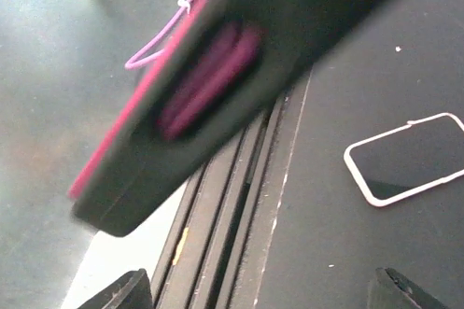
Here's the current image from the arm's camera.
Are my fingertips within 0.85 m of the phone seen at (428, 151)? Reply YES or NO.
YES
